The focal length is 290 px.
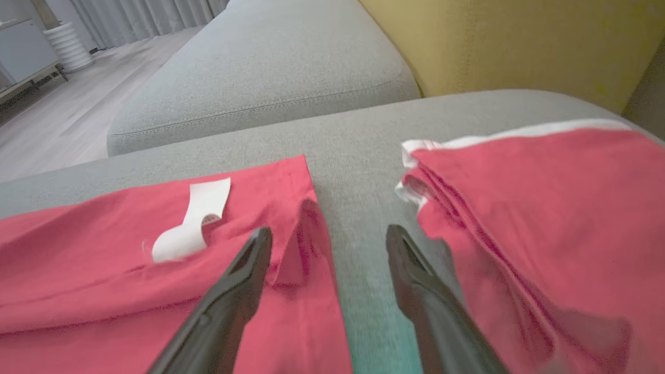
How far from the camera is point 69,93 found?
1.999 metres

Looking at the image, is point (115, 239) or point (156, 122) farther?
point (156, 122)

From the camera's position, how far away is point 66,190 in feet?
0.832

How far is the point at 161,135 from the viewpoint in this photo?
452 mm

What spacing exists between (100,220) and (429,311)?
19.0 centimetres

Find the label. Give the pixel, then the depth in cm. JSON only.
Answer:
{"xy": [191, 224], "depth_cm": 13.7}

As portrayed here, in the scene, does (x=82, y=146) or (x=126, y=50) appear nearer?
(x=82, y=146)

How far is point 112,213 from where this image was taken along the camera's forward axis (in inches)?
6.49

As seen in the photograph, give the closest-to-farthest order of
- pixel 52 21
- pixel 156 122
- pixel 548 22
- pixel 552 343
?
pixel 552 343 < pixel 548 22 < pixel 156 122 < pixel 52 21

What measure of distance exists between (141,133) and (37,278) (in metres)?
0.371

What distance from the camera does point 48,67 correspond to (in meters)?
2.146

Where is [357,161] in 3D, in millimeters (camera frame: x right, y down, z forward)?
(19, -19, 222)

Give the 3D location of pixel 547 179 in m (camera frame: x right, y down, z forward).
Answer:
(0.098, -0.003, 0.130)

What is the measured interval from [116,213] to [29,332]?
7.3 centimetres

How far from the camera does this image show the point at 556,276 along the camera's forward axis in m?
0.091

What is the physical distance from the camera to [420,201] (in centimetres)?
15.0

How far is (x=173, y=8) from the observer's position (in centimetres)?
299.7

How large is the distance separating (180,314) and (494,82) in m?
0.454
